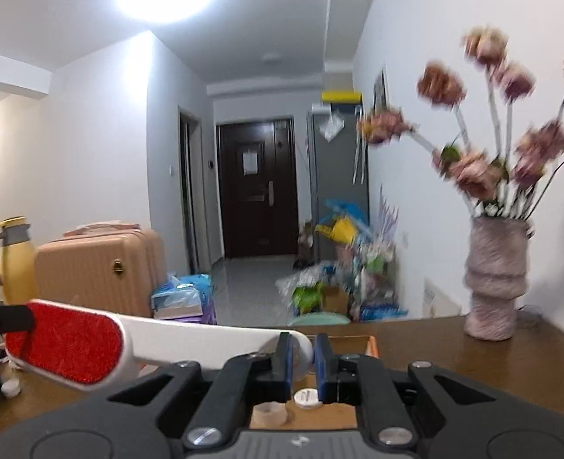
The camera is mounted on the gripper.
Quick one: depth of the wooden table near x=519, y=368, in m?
Depth: 0.40 m.
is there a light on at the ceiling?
yes, it's on
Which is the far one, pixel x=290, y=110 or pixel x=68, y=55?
Pixel x=290, y=110, by depth.
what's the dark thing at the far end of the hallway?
a door
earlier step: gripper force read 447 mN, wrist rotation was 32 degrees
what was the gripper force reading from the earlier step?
447 mN
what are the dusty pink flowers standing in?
a textured vase
